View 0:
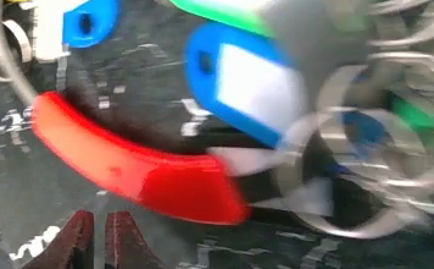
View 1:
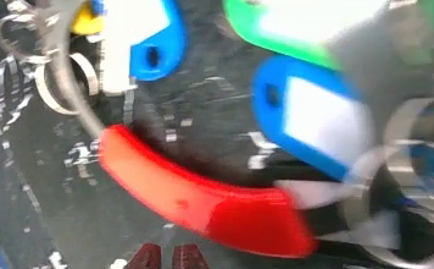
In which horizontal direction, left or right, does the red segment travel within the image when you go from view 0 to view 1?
Right
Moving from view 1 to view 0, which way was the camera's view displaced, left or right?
Right
